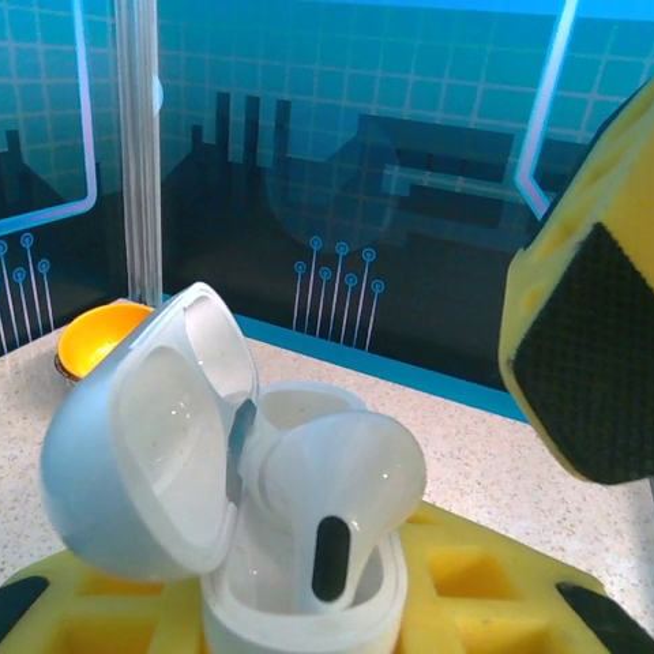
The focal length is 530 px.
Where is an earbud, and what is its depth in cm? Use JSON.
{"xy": [341, 480], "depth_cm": 5.4}
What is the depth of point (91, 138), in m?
0.68
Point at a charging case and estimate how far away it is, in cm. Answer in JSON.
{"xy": [157, 442], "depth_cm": 5.5}
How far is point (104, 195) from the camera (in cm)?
72.9
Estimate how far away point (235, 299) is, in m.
0.79
